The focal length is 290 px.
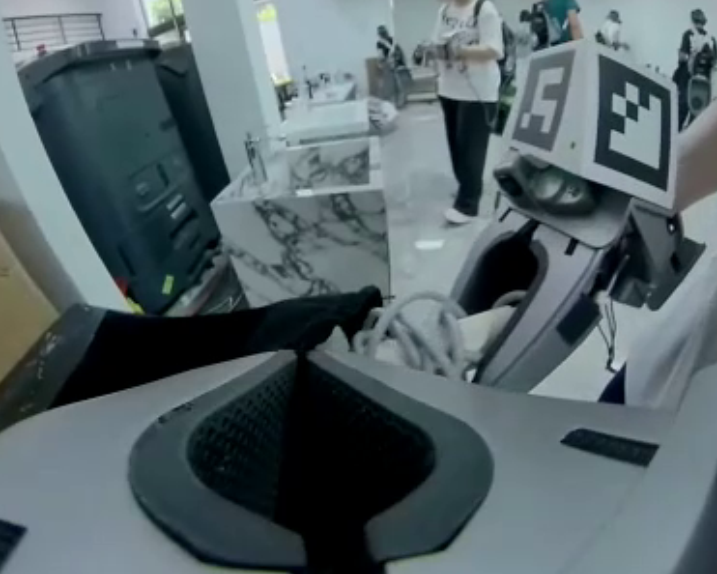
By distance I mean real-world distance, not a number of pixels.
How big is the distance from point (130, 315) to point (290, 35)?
18.938 feet

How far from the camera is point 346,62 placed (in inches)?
168.09

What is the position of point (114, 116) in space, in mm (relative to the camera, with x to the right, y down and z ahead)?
(-730, -483, 582)

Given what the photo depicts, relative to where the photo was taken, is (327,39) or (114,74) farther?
(327,39)

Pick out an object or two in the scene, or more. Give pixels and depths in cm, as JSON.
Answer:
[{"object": "black cloth bag", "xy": [188, 346], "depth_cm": 31.1}]

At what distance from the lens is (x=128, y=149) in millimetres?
658

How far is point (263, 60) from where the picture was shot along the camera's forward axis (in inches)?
36.40

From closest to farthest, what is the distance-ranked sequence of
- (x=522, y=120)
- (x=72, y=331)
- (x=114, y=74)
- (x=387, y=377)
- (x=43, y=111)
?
1. (x=387, y=377)
2. (x=522, y=120)
3. (x=72, y=331)
4. (x=43, y=111)
5. (x=114, y=74)

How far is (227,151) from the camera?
3.581 feet

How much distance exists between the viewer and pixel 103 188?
24.35 inches

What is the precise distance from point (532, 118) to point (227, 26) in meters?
1.171

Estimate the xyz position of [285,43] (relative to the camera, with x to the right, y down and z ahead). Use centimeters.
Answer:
(-117.1, -435.2, 395.1)

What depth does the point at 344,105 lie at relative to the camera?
155.6 centimetres

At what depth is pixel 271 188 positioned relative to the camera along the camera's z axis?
864 millimetres

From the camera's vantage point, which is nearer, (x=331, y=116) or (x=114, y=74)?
(x=114, y=74)

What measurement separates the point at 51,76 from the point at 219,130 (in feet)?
2.332

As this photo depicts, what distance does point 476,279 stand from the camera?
0.220 m

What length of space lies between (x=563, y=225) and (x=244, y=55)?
1.176m
